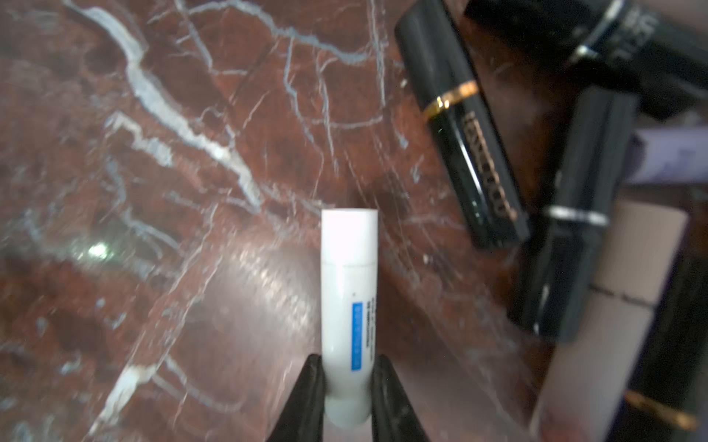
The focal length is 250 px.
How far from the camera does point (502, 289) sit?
99mm

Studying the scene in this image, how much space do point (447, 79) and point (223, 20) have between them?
0.095 metres

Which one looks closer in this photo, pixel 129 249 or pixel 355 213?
pixel 355 213

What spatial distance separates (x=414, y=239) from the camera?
0.102 meters

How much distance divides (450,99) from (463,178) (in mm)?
24

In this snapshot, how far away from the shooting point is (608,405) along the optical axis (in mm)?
84

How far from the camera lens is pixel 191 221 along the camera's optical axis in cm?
11.4

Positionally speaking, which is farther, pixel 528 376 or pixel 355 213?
pixel 528 376

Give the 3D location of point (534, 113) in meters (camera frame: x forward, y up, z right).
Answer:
(0.093, 0.038, 0.071)

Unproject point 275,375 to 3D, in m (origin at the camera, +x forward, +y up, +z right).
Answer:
(0.115, -0.066, -0.032)

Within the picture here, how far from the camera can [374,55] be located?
9.9cm

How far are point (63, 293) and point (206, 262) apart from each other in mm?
81

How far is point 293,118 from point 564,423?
0.483ft

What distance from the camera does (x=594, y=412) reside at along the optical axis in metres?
0.085

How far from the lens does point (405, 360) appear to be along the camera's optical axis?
0.350 feet

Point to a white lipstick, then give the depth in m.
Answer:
(349, 286), 0.078 m

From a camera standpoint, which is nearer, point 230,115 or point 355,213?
point 355,213

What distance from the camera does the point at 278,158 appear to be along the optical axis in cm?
10.7
